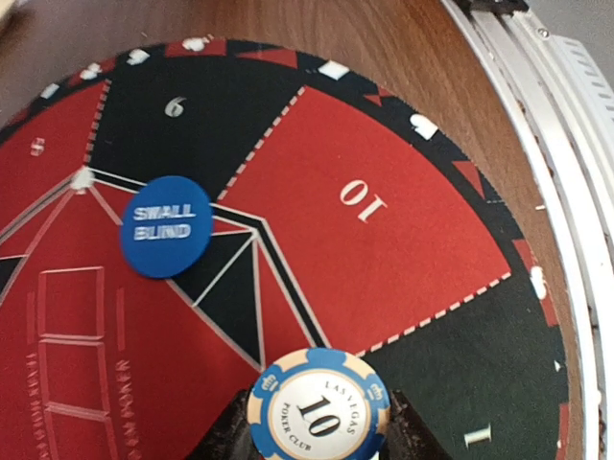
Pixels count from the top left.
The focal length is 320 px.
Compute the norm of the vector from the spot at pixel column 370, row 204 to the spot at pixel column 131, row 42. [cm] Answer: About 20.9 cm.
Compute the norm of the vector from the spot at pixel column 386, row 437 to the spot at pixel column 112, row 33. [cm] Answer: About 30.7 cm.
Compute the norm of the vector from the spot at pixel column 490, row 207 to the spot at pixel column 92, row 337. [cm] Answer: About 20.1 cm.
Looking at this photo, is the spot at pixel column 490, row 207 or the spot at pixel column 112, row 33 farther from where the picture was taken? Answer: Farther: the spot at pixel column 112, row 33
distance camera the spot at pixel column 131, row 42
[cm] Answer: Somewhere near 18.0 cm.
Need to know how much deeper the spot at pixel column 175, row 73 is than the spot at pixel column 92, row 337. [cm] Answer: The spot at pixel column 175, row 73 is 4.0 cm farther back.
